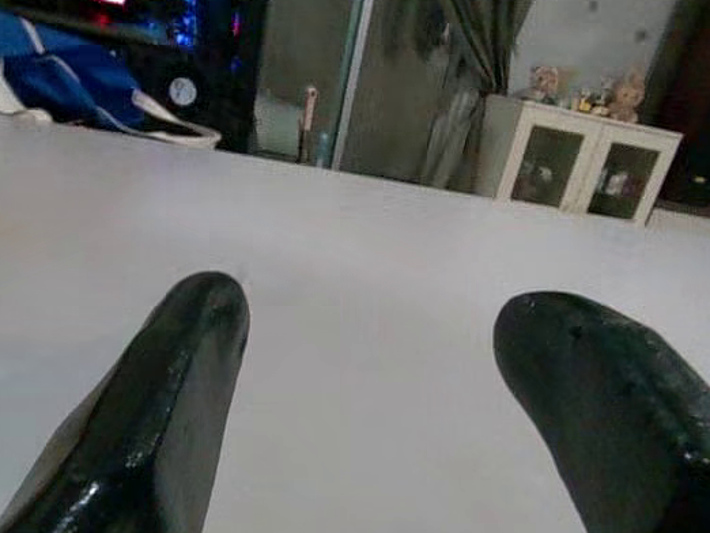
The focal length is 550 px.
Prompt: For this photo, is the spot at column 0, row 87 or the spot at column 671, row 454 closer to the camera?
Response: The spot at column 671, row 454

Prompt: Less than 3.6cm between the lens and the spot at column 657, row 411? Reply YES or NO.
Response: NO

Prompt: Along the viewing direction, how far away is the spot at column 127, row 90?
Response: 89.6cm

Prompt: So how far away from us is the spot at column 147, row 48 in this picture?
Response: 100.0cm

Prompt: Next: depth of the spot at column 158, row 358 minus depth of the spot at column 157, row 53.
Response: -92.7cm

